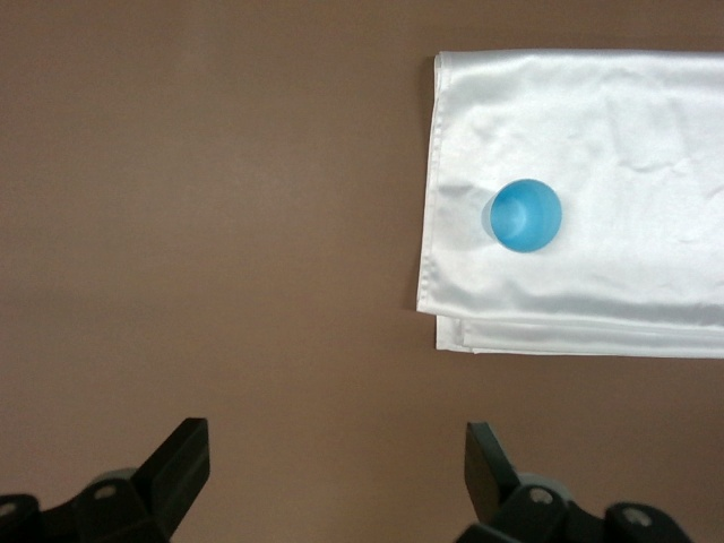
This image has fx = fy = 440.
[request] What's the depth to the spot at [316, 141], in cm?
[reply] approximately 53.6 cm
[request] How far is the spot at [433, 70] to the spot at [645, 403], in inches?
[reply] approximately 19.4 in
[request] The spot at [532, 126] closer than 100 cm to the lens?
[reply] yes
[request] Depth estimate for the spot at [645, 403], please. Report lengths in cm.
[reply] approximately 55.5 cm
